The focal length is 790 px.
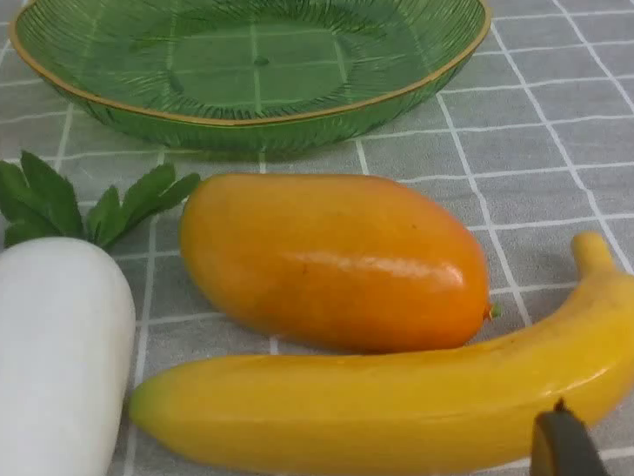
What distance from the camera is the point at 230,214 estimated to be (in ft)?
0.910

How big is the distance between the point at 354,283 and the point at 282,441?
0.190ft

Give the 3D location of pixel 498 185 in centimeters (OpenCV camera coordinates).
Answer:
(8.4, -2.4, 36.4)

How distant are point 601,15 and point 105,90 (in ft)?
0.993

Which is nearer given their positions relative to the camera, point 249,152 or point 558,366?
point 558,366

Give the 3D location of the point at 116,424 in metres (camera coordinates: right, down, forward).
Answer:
(-0.061, 0.056, 0.239)

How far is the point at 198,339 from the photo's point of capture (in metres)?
0.296

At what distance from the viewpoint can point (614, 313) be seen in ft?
0.840

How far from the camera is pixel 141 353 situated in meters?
0.292

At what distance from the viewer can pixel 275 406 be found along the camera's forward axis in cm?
23.3

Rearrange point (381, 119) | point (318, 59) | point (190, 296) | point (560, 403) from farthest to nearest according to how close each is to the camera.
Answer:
1. point (318, 59)
2. point (381, 119)
3. point (190, 296)
4. point (560, 403)

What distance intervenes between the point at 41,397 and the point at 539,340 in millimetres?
149

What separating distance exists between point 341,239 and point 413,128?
0.159 meters

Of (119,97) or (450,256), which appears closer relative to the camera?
(450,256)

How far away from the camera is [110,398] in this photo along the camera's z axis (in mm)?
236

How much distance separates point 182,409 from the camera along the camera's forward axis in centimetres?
24.1

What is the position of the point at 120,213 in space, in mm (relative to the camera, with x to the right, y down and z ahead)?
(-81, -10, 331)

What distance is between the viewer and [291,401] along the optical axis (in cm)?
23.2

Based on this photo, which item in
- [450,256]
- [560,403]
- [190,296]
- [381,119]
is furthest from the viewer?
[381,119]

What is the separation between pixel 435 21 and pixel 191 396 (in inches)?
11.64

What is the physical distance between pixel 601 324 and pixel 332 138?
17.0 centimetres

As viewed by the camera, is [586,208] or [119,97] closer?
[586,208]

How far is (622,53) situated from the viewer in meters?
0.456
